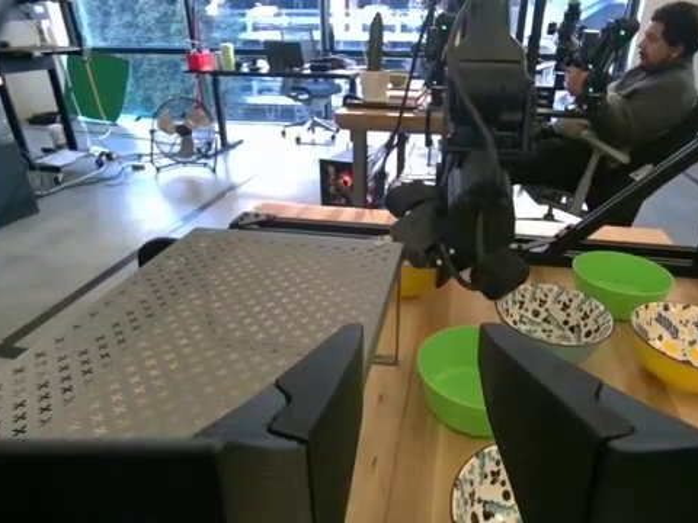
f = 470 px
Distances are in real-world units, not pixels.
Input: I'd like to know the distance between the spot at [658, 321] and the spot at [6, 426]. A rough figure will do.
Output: approx. 0.6 m
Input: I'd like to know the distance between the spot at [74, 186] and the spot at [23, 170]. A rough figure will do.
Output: approx. 0.6 m
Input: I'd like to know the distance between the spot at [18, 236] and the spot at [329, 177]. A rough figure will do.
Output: approx. 2.0 m
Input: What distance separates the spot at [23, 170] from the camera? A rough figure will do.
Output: approx. 3.4 m
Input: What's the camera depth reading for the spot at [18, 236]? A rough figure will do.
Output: approx. 3.1 m
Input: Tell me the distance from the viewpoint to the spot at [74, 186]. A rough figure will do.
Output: approx. 4.0 m
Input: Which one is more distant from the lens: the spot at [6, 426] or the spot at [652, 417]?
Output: the spot at [6, 426]
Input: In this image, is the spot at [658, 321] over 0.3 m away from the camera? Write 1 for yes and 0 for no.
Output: 1
